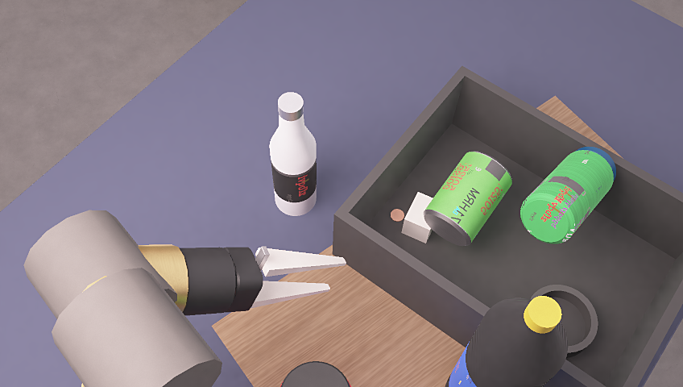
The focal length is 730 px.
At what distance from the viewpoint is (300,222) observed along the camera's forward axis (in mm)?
1044

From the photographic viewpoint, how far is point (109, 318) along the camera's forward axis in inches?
22.79

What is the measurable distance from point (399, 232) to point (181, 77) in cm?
43.1

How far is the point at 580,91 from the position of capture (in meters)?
1.173

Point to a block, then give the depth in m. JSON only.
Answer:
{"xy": [416, 219], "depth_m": 1.000}

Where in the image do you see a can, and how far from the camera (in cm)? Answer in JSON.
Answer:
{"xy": [468, 197], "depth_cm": 93.9}

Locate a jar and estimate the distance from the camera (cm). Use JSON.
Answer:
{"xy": [568, 195], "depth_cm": 87.4}

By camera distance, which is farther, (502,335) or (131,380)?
(502,335)

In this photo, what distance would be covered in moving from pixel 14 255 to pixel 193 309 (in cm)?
42.4

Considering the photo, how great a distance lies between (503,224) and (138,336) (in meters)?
0.619

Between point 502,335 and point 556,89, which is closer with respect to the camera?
point 502,335

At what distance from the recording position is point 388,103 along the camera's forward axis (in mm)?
1151

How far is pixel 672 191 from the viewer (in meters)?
0.946

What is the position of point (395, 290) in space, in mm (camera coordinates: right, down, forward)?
(72, 128, 970)

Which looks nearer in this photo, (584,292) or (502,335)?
(502,335)

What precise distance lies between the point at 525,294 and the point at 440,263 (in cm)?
12.1

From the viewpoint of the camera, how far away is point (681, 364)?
5.583ft

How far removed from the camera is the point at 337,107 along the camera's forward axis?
3.753ft

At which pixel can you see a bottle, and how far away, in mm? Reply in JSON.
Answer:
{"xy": [514, 346], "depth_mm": 688}

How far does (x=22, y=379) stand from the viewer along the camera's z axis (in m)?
0.925

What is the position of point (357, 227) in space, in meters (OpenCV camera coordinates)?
(0.019, 0.042, 0.908)
